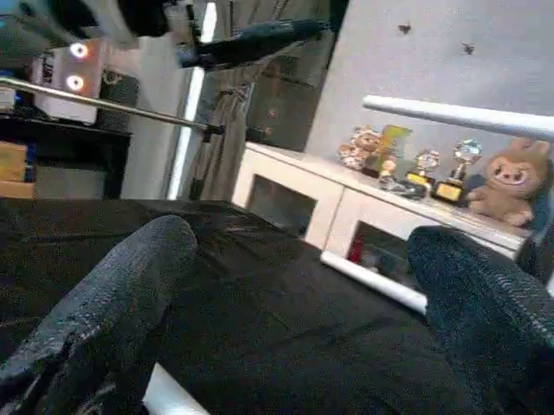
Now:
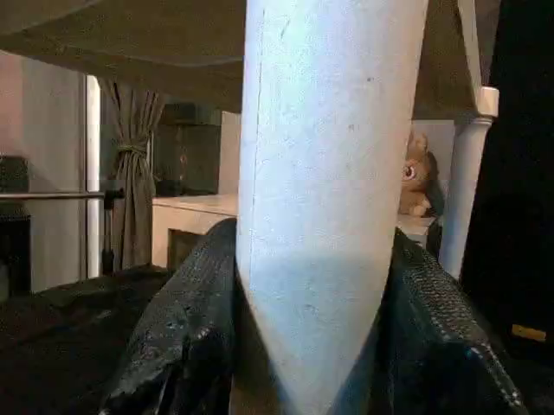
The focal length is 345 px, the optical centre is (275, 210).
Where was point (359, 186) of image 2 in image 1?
moved
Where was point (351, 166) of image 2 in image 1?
moved
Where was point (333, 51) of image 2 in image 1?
out of view
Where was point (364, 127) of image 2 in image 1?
moved
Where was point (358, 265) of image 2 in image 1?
moved
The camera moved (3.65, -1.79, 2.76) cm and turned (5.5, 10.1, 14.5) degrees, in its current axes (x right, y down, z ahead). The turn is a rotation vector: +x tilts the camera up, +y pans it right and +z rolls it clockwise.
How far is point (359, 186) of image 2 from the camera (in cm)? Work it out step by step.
In image 1: it moved, so can't triangulate
Depth by eye ≈ 7.2 cm
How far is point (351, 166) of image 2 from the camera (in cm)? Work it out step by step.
In image 1: it moved, so can't triangulate
Depth by eye ≈ 7.1 cm
